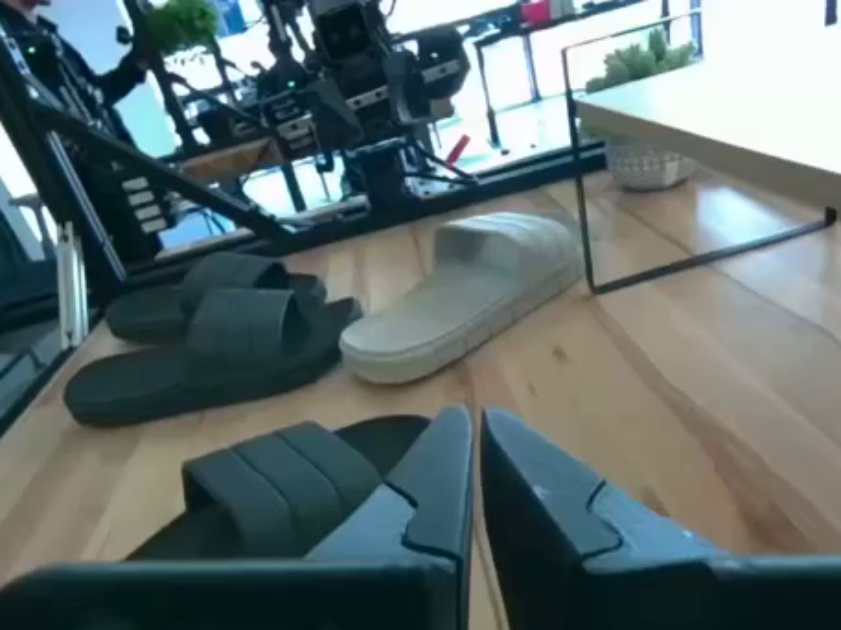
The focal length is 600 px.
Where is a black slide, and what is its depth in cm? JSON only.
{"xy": [256, 350], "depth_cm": 45.1}
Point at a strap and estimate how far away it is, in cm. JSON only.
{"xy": [223, 269], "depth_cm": 54.8}
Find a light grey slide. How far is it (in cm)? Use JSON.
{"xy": [505, 255], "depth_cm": 47.8}
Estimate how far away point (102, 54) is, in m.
2.036
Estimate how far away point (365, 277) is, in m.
0.620
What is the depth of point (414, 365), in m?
0.411
